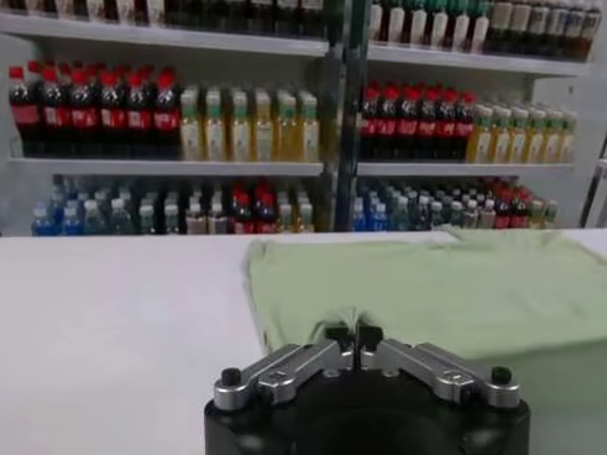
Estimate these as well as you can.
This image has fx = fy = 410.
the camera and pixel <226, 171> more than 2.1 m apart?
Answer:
no
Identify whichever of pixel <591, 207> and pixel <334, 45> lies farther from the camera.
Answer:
pixel <591, 207>
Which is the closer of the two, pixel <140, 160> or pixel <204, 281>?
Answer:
pixel <204, 281>
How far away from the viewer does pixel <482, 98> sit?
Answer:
~1.60 m
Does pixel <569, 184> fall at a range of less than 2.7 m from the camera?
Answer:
yes
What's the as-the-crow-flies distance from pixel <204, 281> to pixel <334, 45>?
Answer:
~0.90 m
